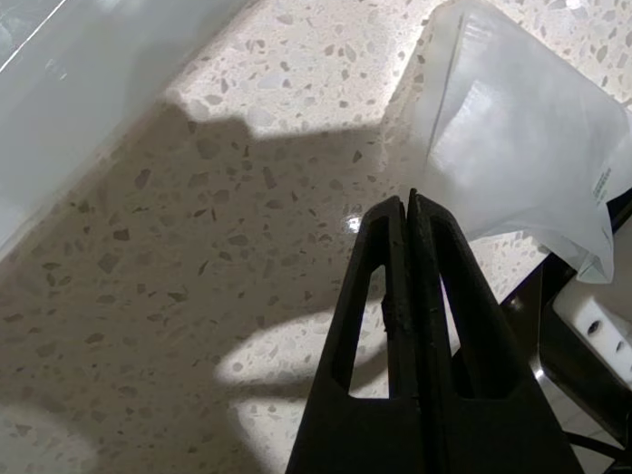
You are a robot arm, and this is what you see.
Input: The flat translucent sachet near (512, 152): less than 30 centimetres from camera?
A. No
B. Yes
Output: B
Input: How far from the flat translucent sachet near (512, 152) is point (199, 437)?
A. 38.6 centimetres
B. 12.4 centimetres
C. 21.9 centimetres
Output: B
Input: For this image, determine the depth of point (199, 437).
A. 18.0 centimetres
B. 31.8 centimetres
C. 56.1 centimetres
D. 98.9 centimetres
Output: A
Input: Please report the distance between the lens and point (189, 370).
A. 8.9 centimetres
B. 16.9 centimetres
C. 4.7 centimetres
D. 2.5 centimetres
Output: B
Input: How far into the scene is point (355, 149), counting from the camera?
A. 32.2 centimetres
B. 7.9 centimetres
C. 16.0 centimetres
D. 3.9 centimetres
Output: C
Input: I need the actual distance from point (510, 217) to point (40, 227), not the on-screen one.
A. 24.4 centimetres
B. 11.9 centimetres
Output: B
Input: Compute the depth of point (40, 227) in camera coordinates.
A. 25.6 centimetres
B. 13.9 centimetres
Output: B
